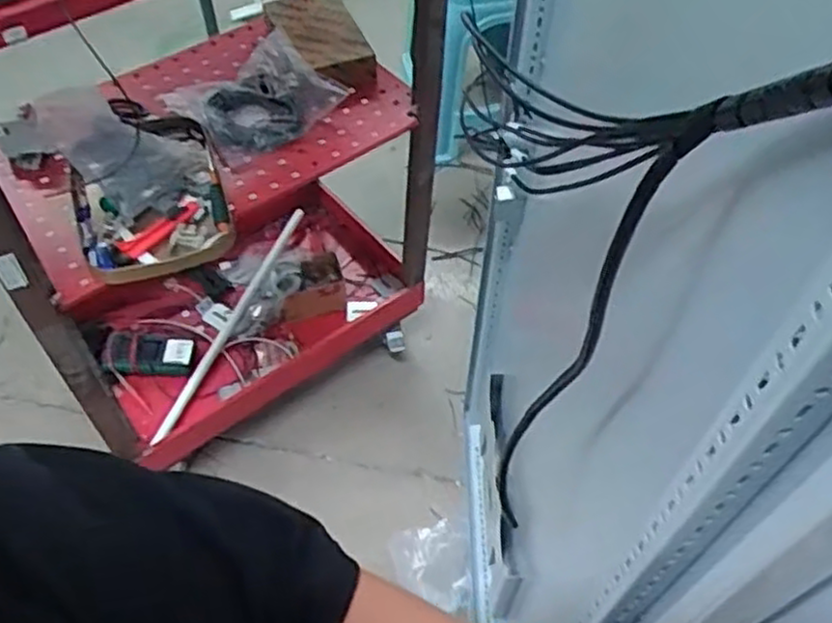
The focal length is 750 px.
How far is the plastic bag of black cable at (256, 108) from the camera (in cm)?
119.8
